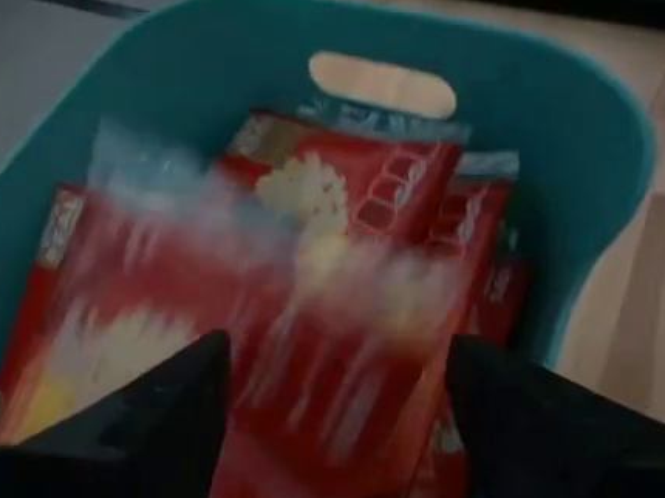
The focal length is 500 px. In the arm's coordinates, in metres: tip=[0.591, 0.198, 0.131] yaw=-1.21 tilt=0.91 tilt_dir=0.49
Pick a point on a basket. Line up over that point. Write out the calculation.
Basket: pixel (208, 62)
Going straight down, the gripper lands at: (361, 407)
Gap right in the picture ≈ -0.051 m
Gap up in the picture ≈ 0.132 m
Picture right, in the arm's axes = (cos(yaw), sin(yaw)) = (cos(-1.21), sin(-1.21)) = (0.353, -0.936)
Picture up, in the arm's axes = (-sin(yaw), cos(yaw)) = (0.936, 0.353)
Move = gap right · picture right + gap up · picture up = -0.051 · (0.353, -0.936) + 0.132 · (0.936, 0.353) = (0.106, 0.094) m
New position = tip + move = (0.591, 0.198) + (0.106, 0.094) = (0.697, 0.292) m
Length of the move = √(0.106² + 0.094²) = 0.142 m
Lined up before moving (within 0.02 m)? 0.142 ≥ 0.02, so no
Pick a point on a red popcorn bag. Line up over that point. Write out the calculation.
Red popcorn bag: pixel (354, 183)
Going straight down, the gripper lands at: (361, 407)
Gap right in the picture ≈ 0.003 m
Gap up in the picture ≈ 0.075 m
Picture right, in the arm's axes = (cos(yaw), sin(yaw)) = (cos(-1.21), sin(-1.21)) = (0.353, -0.936)
Picture up, in the arm's axes = (-sin(yaw), cos(yaw)) = (0.936, 0.353)
Move = gap right · picture right + gap up · picture up = 0.003 · (0.353, -0.936) + 0.075 · (0.936, 0.353) = (0.071, 0.024) m
New position = tip + move = (0.591, 0.198) + (0.071, 0.024) = (0.662, 0.222) m
Length of the move = √(0.071² + 0.024²) = 0.075 m
Lined up before moving (within 0.02 m)? 0.075 ≥ 0.02, so no
